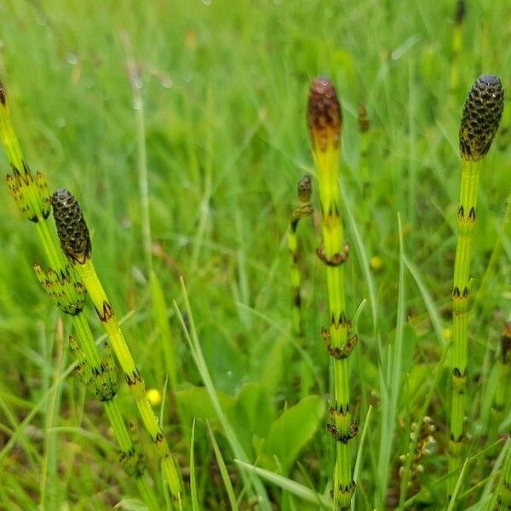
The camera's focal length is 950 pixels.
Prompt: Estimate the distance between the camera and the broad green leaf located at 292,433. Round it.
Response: It's about 31 centimetres away.

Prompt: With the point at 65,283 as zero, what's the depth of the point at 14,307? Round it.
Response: About 18 centimetres further away.

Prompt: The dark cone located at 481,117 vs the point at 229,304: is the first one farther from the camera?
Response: Nope.

